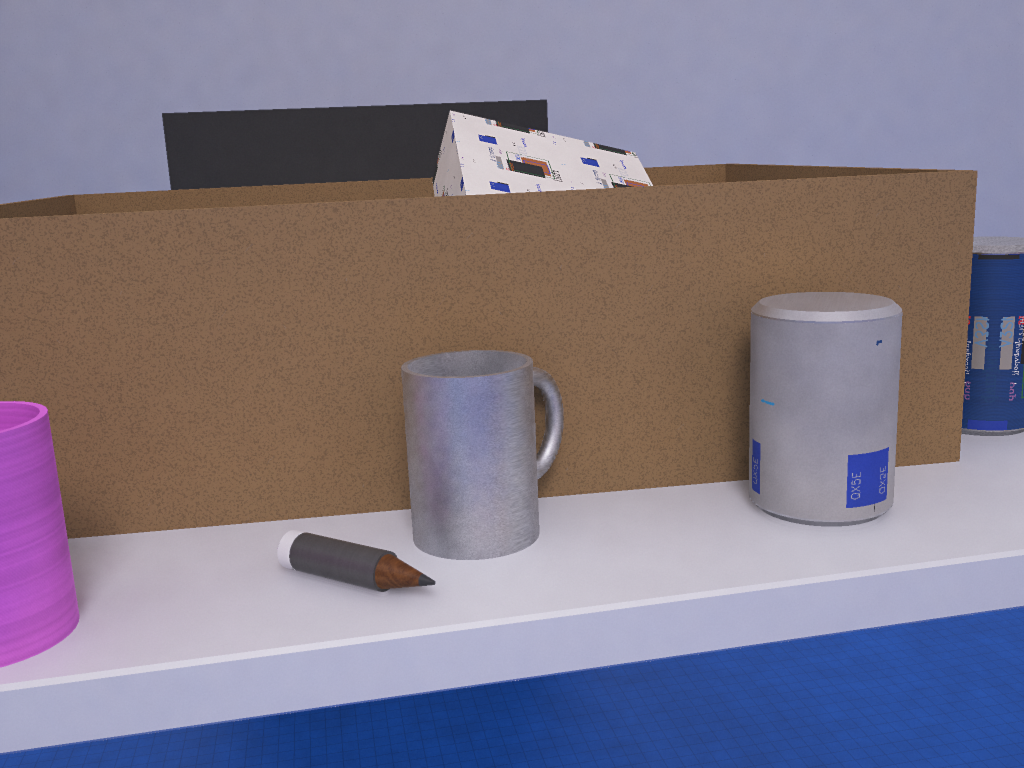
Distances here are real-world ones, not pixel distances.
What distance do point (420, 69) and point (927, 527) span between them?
2.69m

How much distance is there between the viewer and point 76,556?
512 millimetres

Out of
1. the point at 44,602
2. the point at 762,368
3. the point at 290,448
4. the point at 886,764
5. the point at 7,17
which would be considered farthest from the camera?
the point at 7,17

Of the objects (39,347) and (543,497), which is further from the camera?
(543,497)

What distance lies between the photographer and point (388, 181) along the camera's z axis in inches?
35.40

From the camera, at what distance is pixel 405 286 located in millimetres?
531

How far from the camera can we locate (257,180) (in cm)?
198.2

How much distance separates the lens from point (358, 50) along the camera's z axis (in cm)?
295.1

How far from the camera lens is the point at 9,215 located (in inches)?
28.01

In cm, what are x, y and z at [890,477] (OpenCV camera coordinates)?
(19.3, 4.8, 51.1)

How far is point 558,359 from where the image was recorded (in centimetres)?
55.1

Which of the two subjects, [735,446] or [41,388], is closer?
[41,388]

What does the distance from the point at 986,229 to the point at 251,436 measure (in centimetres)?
289.7

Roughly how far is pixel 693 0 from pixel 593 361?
258.7 centimetres

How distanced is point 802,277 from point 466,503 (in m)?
0.23

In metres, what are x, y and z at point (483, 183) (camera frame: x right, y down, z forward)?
(-0.020, -0.139, 0.696)

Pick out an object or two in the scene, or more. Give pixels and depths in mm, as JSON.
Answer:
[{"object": "marker", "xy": [347, 562], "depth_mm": 454}, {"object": "can", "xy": [824, 406], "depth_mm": 490}]

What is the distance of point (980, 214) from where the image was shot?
2.94 metres
